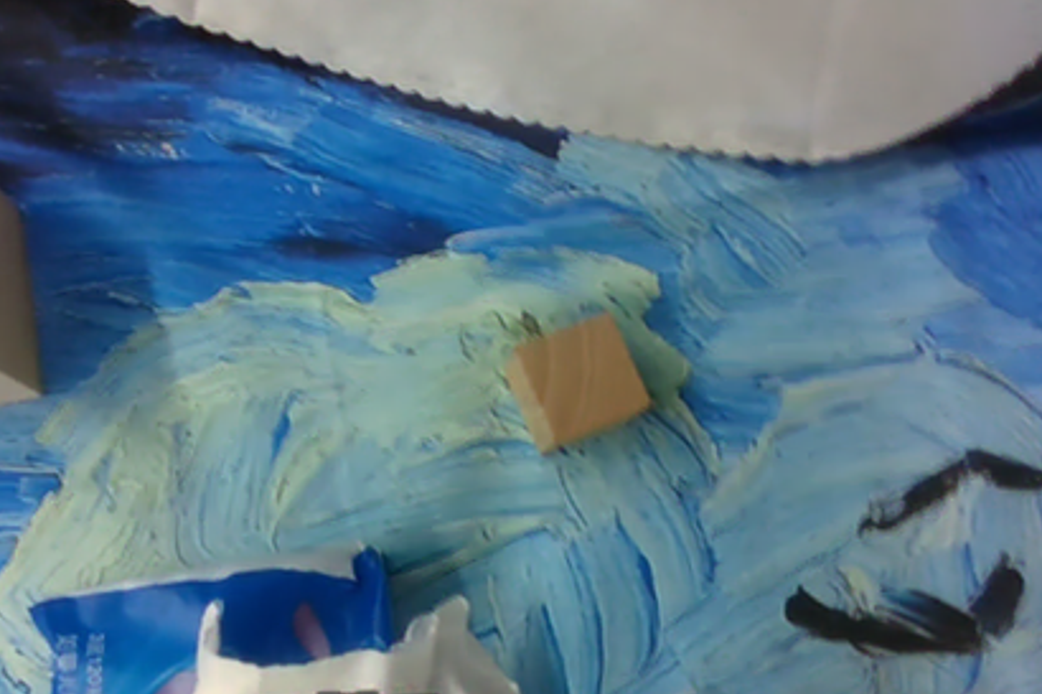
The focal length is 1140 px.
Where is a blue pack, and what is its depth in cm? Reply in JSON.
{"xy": [306, 606], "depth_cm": 29.6}
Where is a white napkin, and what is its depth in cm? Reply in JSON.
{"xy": [443, 664], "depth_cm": 29.0}
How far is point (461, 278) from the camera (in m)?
0.35
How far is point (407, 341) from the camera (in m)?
0.34
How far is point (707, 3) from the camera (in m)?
0.35
